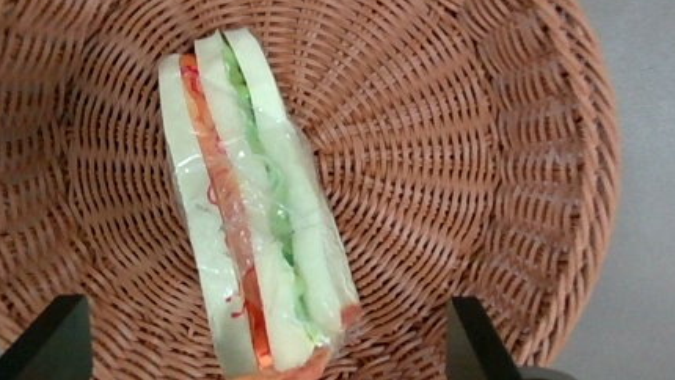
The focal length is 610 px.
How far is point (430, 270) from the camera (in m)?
0.30
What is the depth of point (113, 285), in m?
0.31
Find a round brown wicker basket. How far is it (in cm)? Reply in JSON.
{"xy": [471, 41], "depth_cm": 29.2}
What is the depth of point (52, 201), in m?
0.30
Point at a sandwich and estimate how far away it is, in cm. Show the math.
Position in the image: (259, 215)
Opposite edges: (188, 231), (321, 195)
Size in pixels = sqrt((321 - 188)^2 + (231 - 195)^2) = 138 px
Physical size ≈ 5.1 cm
Depth = focal length * physical size / size in pixels = 610 * 5.1 / 138 = 22.5 cm
